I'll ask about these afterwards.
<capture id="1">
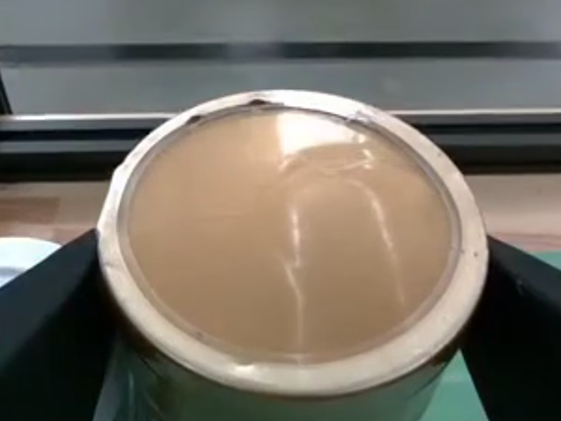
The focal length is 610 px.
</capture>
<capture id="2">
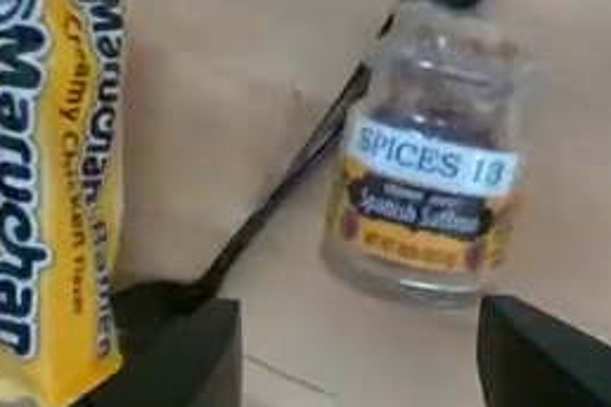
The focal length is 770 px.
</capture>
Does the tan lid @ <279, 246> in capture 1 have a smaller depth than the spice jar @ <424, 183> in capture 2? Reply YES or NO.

YES

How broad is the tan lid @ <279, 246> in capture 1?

2.2 inches

